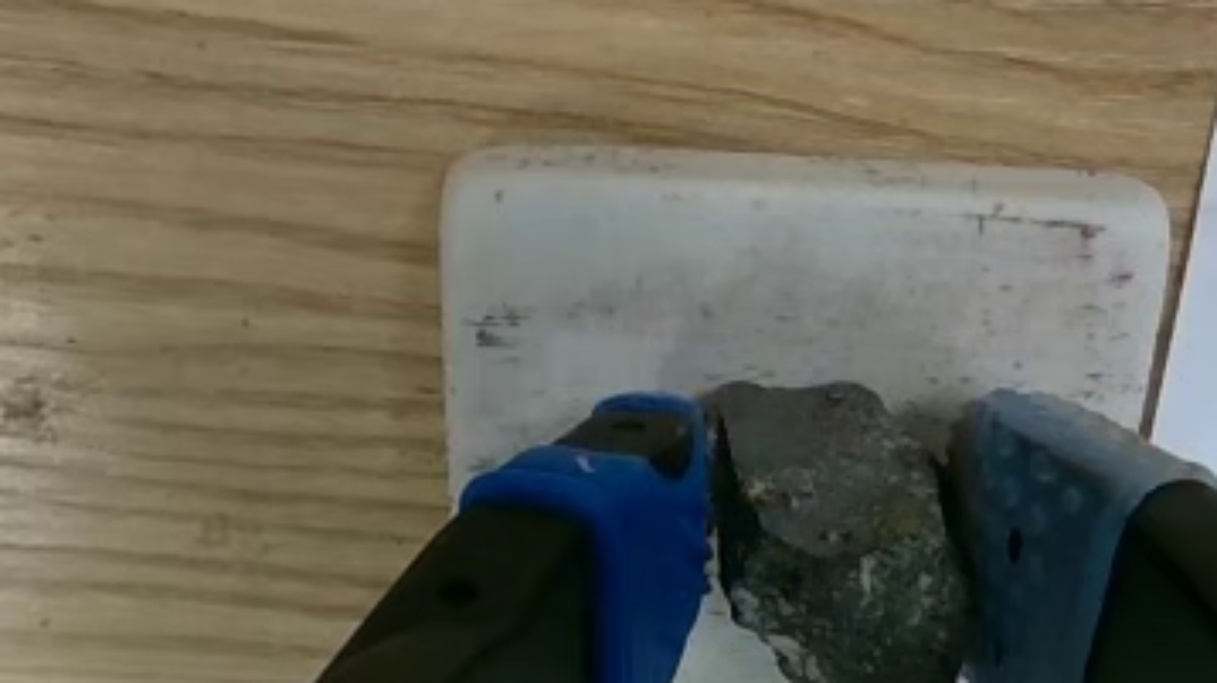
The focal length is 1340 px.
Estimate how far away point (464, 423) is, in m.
0.12
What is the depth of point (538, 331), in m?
0.11
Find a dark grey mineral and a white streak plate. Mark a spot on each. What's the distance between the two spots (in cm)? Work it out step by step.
Dark grey mineral: at (827, 535), depth ≈ 12.1 cm
White streak plate: at (807, 270), depth ≈ 11.1 cm
Gap in the image plane ≈ 2.3 cm
Depth gap = 12.1 - 11.1 = 1.0 cm
Straight-line distance = √(gap in the image plane² + depth gap²) = √(2.3² + 1.0²) = 2.5 cm
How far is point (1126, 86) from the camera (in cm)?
11.8
